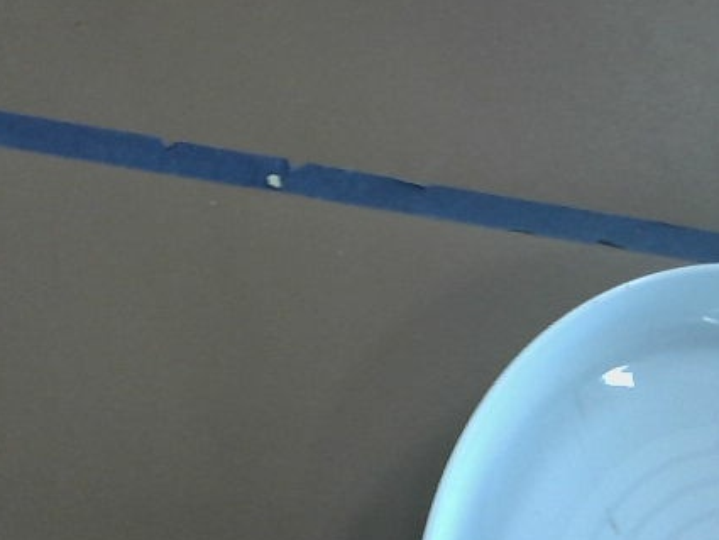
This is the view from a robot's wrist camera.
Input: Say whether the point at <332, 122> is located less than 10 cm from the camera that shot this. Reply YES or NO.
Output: NO
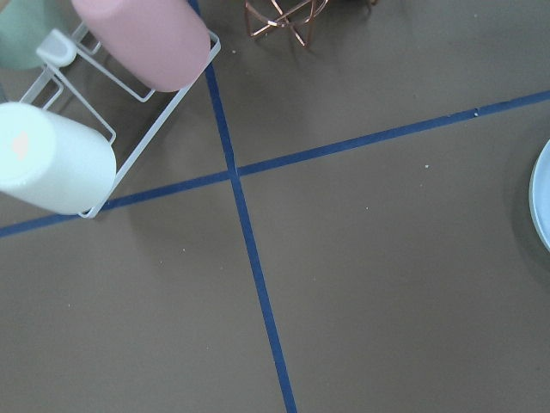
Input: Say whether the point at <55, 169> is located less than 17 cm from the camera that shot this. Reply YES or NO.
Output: NO
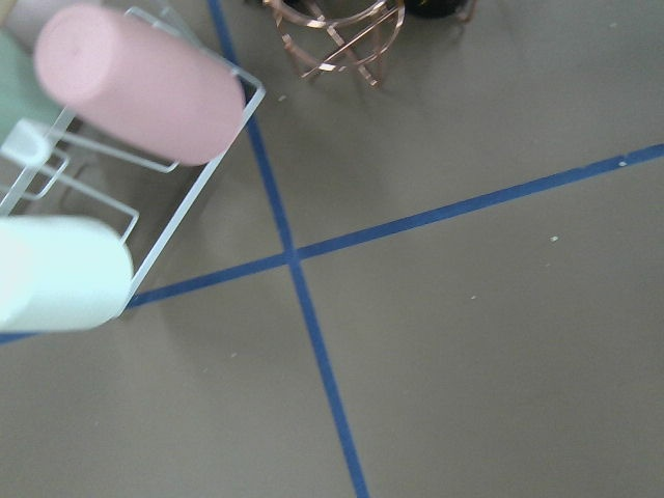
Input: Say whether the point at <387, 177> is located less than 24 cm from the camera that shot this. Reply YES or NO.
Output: NO
